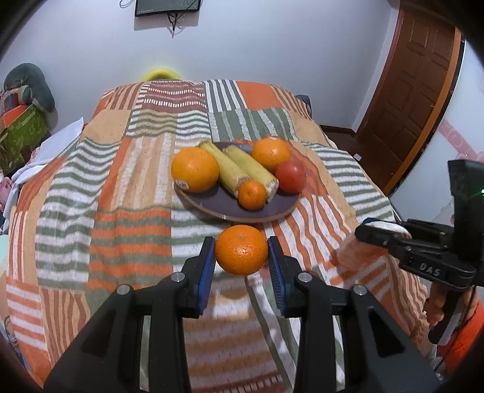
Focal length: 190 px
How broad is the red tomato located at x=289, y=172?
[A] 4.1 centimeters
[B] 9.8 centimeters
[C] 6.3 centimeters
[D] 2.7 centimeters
[A]
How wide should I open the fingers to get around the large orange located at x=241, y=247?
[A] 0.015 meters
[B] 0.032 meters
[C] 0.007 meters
[B]
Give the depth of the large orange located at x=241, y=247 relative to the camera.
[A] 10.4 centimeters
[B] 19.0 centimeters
[A]
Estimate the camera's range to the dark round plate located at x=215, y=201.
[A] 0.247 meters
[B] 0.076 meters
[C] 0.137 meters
[A]
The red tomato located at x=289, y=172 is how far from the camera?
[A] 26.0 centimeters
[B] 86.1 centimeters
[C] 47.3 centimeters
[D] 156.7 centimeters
[A]
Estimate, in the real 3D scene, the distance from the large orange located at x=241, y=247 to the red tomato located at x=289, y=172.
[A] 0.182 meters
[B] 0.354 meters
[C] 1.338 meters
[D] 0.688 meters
[A]
